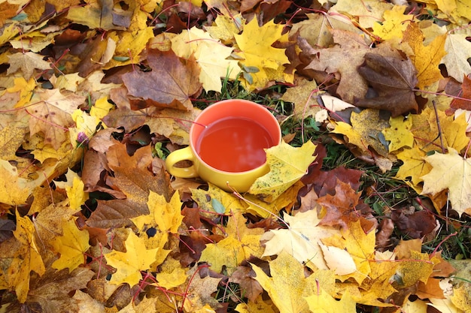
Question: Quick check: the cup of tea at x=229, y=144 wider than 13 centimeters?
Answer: no

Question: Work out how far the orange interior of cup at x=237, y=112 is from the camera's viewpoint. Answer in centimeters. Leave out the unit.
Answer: 73.2

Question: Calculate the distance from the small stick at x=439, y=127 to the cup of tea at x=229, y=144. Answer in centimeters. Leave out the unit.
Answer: 24.3

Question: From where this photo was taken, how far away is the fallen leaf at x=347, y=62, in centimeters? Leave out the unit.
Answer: 81.0

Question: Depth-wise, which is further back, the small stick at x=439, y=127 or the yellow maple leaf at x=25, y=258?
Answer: small stick

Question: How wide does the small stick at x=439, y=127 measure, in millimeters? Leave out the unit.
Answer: 4

